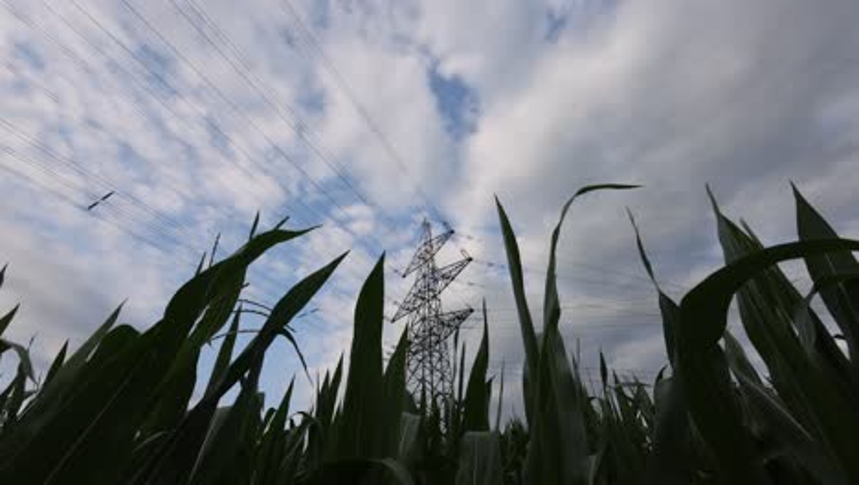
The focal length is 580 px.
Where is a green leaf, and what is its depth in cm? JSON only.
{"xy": [366, 375], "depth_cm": 129.5}
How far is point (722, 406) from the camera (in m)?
0.952
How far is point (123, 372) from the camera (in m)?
1.001
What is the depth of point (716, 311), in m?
0.888
